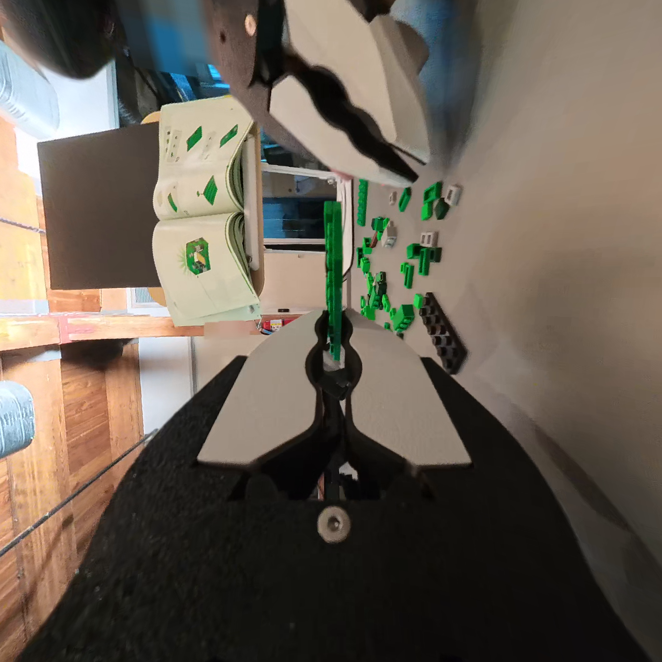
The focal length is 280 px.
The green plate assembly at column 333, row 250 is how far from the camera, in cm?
About 9.7 centimeters.
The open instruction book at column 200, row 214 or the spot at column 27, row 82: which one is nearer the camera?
The nearer one is the open instruction book at column 200, row 214.
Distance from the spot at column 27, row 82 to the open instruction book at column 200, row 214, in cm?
About 305.1 centimeters apart.
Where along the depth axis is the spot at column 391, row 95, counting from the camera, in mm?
119 millimeters from the camera.
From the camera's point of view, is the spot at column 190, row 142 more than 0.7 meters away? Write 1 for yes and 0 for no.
0
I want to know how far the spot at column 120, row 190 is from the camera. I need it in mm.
512 millimeters or so.
